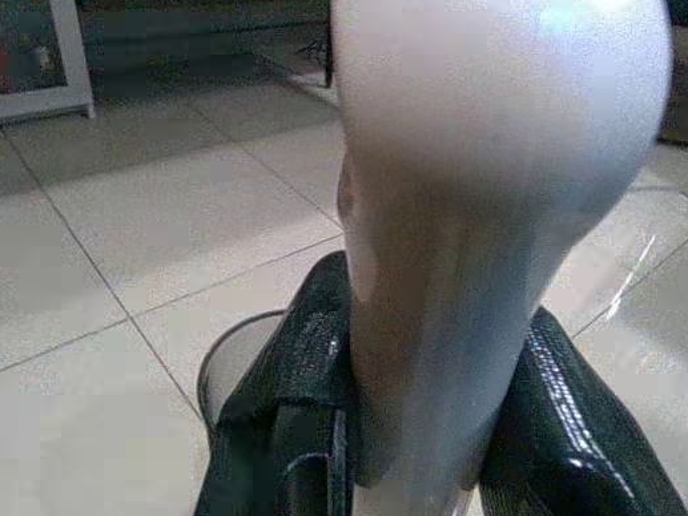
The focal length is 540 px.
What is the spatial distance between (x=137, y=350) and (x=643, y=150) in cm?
91.5

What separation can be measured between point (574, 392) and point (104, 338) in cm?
93.5

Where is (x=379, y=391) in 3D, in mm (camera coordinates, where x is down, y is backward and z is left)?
(16, -63, -4)

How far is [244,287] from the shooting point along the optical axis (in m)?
1.001

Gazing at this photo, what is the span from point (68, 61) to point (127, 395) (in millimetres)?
893

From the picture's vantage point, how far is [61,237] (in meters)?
1.055

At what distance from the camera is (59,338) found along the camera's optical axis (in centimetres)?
88.4

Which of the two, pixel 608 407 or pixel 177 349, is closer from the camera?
pixel 608 407

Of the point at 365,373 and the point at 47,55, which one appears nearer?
the point at 365,373

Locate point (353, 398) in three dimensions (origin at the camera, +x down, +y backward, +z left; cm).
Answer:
(1.7, -6.7, -0.1)

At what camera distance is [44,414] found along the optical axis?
2.587ft

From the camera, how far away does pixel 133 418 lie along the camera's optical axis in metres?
0.795

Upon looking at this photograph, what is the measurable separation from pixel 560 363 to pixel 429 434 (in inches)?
0.71

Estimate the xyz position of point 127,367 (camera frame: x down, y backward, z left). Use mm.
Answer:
(171, -856, 337)

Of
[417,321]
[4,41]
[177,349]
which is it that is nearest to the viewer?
[417,321]

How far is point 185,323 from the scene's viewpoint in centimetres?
92.8

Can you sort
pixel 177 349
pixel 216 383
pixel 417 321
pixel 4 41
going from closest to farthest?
pixel 417 321 < pixel 216 383 < pixel 177 349 < pixel 4 41

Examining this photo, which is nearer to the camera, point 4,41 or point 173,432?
point 173,432

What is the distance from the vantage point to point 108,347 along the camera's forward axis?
0.879 metres

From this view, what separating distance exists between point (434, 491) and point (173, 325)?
0.904m

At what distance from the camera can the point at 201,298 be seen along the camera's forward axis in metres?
0.972

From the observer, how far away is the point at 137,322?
92.3 centimetres

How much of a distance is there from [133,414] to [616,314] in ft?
2.978
